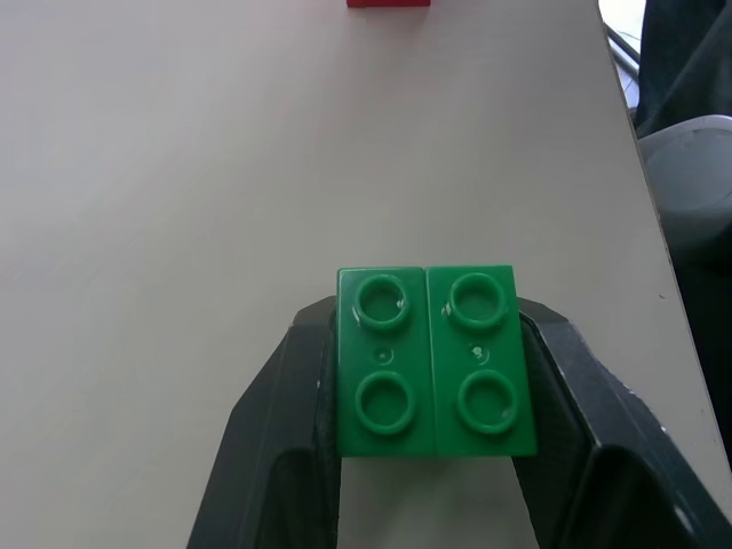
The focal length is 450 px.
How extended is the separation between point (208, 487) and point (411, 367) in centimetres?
3.6

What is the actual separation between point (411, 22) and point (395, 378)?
0.145 metres

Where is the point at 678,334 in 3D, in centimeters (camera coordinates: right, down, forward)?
(7.8, 1.5, 11.2)

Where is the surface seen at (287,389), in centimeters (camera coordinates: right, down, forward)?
(-1.2, 1.7, 6.7)

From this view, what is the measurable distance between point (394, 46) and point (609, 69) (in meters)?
0.075

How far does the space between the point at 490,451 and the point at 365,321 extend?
0.095 ft

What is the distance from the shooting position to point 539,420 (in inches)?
2.84

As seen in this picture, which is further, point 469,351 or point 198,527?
point 469,351

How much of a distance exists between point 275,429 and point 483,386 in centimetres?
3.5

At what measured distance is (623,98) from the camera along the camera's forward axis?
14.8 centimetres

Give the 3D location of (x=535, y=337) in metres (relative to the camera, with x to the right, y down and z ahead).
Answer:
(0.029, 0.011, 0.077)

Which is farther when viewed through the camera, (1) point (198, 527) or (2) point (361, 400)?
(2) point (361, 400)

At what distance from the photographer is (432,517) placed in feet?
0.260

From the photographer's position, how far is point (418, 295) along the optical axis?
3.21 inches

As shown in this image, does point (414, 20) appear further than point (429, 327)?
Yes

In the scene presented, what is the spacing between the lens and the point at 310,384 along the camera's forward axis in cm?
6.7

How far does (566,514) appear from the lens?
6.5 centimetres

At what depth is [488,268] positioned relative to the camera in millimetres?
83

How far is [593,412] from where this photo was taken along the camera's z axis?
0.061 m

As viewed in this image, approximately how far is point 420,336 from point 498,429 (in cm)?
1.9

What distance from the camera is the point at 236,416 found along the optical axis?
0.064 m

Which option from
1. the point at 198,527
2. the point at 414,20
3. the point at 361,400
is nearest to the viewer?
the point at 198,527

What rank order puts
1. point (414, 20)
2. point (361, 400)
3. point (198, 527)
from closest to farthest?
1. point (198, 527)
2. point (361, 400)
3. point (414, 20)
